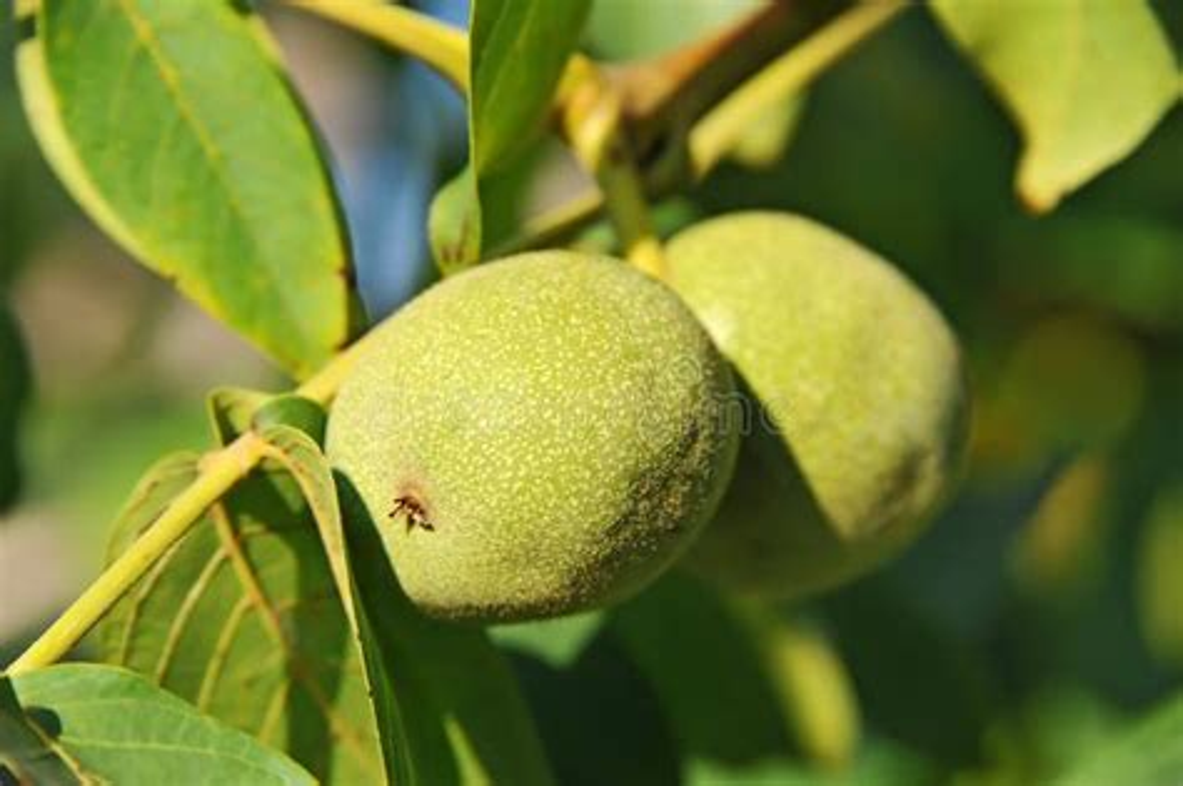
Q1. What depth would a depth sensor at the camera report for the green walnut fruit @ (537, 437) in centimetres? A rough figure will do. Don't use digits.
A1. Thirty-five centimetres

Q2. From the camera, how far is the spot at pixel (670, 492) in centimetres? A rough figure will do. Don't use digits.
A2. Thirty-six centimetres

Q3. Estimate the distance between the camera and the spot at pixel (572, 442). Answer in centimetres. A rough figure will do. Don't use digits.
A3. Thirty-five centimetres

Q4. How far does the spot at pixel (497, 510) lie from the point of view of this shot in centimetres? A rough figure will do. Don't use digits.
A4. Thirty-five centimetres

